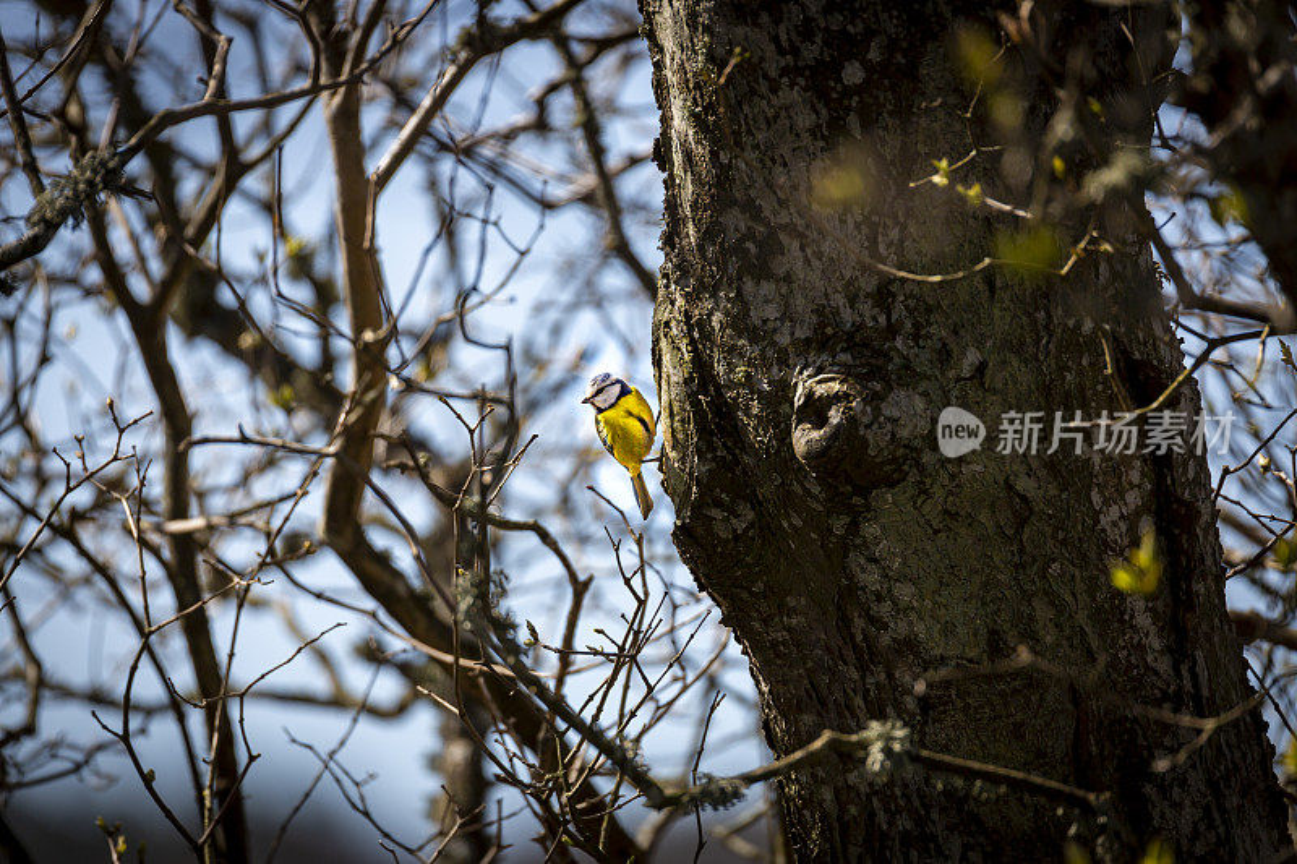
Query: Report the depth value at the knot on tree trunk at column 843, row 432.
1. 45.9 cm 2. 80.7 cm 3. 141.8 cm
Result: 2
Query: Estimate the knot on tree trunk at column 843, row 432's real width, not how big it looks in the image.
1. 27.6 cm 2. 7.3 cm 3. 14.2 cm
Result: 2
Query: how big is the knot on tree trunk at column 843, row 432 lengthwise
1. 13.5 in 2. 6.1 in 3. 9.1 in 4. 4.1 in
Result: 4
